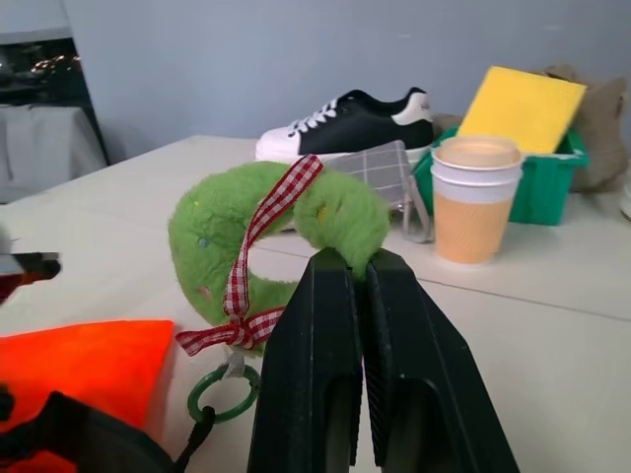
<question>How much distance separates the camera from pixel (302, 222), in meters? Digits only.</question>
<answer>0.105</answer>
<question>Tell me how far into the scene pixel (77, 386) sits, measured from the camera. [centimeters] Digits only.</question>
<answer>23.7</answer>
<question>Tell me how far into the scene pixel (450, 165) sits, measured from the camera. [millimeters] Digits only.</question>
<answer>328</answer>
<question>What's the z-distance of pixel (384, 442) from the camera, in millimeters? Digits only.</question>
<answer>65</answer>
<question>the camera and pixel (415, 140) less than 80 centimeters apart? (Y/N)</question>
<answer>Y</answer>
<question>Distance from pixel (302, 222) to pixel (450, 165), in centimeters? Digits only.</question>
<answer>25.9</answer>
